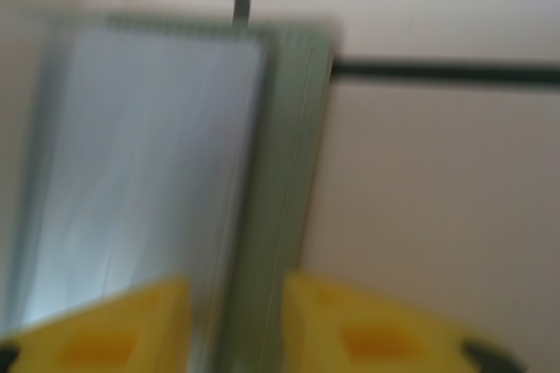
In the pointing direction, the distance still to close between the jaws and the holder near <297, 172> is 9 mm.
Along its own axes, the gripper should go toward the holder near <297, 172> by 12 mm to the right and 25 mm up.
